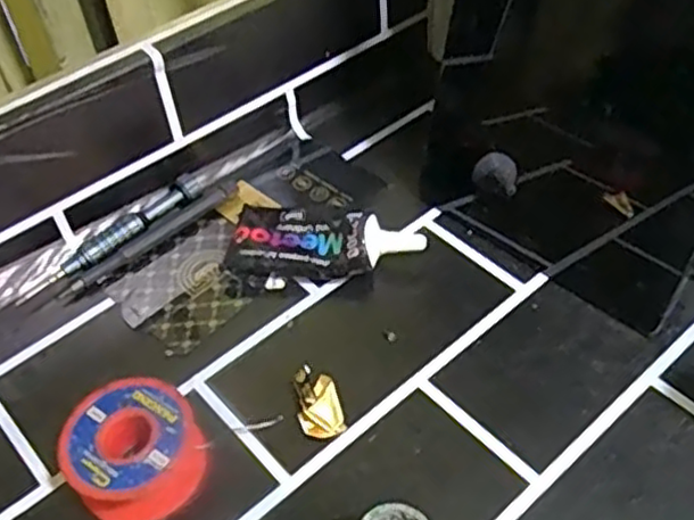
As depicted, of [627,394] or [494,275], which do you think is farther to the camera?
[494,275]

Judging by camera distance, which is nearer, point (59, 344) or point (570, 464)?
point (570, 464)

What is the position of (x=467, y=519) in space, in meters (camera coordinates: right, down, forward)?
(0.048, 0.103, 0.307)

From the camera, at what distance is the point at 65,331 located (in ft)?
1.254

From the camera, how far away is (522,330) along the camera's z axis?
1.221 feet

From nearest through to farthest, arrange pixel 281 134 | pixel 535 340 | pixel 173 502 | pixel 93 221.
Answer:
1. pixel 173 502
2. pixel 535 340
3. pixel 93 221
4. pixel 281 134

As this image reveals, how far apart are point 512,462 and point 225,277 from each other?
0.549 ft

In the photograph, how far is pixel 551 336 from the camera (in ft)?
1.210

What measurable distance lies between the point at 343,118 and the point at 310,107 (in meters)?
0.027

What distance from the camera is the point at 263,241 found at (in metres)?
0.397

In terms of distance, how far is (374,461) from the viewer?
0.329m

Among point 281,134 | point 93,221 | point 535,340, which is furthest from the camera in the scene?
point 281,134

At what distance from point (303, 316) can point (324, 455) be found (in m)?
0.077

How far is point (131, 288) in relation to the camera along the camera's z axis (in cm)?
39.6

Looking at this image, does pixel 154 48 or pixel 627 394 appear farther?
pixel 154 48

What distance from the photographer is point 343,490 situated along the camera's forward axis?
0.321 m

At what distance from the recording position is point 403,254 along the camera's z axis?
39.7 centimetres

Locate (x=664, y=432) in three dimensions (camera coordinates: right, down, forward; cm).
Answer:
(13.6, 7.4, 33.0)

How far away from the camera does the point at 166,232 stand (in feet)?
1.366

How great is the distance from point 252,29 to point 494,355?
21.7cm

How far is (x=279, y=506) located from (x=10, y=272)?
18.7 cm

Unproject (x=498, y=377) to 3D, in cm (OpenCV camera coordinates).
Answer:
(7.0, 5.4, 35.5)

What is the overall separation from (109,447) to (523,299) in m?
0.205
